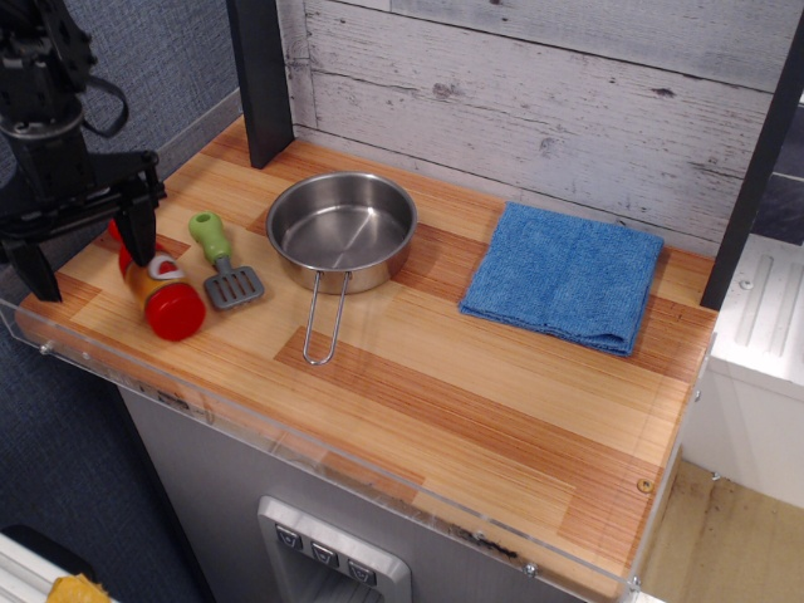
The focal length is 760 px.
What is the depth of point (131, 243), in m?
0.460
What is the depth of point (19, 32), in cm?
35.8
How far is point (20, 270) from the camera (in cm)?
40.6
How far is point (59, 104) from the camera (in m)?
0.361
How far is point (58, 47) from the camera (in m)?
0.339
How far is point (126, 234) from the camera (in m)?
0.462
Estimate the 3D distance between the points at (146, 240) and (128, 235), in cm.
1.9
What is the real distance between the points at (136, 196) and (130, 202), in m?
0.005
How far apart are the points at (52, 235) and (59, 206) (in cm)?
2.4
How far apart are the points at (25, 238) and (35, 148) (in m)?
0.055
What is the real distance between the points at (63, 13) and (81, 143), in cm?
6.5
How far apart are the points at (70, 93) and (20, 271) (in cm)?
10.3
